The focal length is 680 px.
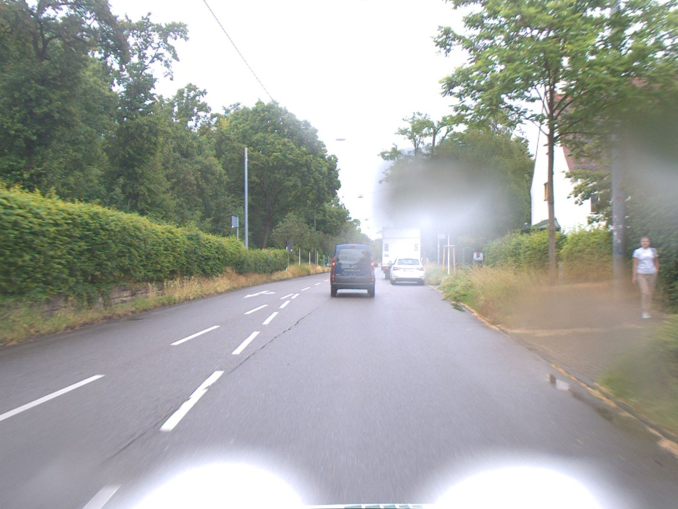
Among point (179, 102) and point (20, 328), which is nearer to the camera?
point (20, 328)

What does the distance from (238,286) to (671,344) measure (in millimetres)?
26663

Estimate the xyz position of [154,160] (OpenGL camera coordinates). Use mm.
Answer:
(-10656, 5144, -39959)

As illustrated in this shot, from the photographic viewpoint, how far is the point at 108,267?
17.5 m

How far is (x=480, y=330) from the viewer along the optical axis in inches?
545

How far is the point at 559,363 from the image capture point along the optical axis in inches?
376

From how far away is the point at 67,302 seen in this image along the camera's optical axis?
15.6 m

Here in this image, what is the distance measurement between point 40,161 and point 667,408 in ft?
73.9

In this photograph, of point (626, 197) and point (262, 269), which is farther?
point (262, 269)

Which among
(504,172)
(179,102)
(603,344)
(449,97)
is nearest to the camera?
(603,344)

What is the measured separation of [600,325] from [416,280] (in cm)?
2342

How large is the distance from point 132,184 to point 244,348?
3061cm

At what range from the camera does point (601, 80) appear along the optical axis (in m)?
12.0

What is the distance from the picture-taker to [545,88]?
13.7 meters

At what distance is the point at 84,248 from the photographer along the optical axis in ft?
51.4

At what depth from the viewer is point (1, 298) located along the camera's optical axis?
1222 cm

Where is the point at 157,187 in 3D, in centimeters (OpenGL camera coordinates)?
(-1034, 362, -3932)

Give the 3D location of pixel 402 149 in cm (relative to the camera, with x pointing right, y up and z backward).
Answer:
(665, 1037, -7113)

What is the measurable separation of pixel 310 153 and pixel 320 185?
5.34m

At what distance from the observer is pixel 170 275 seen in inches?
973

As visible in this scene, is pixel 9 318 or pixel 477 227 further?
pixel 477 227

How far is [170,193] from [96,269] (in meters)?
30.6

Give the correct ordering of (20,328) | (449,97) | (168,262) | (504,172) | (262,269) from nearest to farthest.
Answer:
1. (20,328)
2. (449,97)
3. (168,262)
4. (262,269)
5. (504,172)
